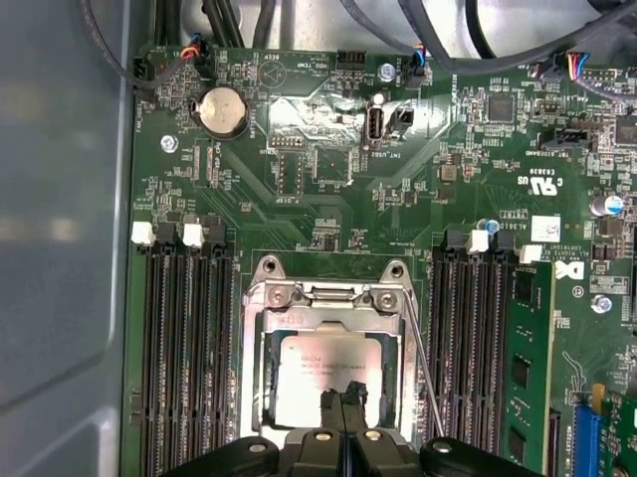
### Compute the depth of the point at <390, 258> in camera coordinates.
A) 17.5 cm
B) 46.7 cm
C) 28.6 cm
A

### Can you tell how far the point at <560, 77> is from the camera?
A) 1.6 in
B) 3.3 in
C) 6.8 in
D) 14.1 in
C

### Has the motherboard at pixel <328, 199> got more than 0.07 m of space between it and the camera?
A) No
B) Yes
B

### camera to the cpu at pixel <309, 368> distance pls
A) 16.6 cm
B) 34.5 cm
A

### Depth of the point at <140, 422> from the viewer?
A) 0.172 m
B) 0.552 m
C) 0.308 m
A

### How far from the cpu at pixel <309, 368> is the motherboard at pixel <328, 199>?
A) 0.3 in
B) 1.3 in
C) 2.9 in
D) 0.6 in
C

